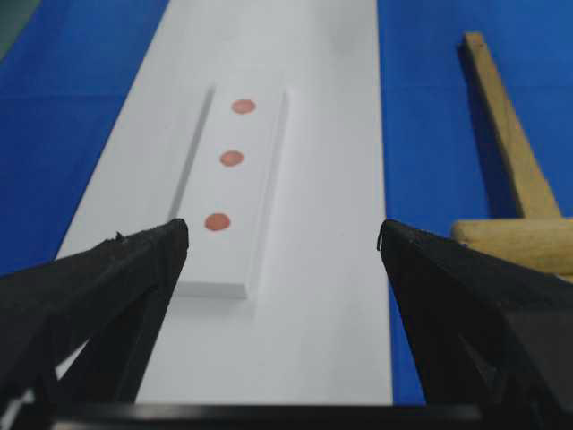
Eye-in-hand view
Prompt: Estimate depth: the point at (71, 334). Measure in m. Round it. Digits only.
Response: 0.10

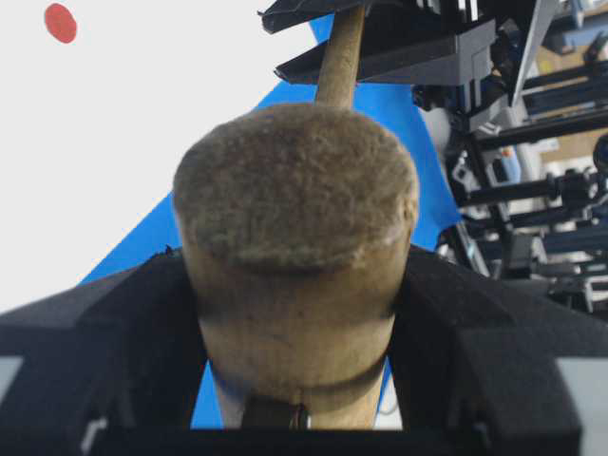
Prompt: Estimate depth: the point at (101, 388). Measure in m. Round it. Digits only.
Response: 0.09

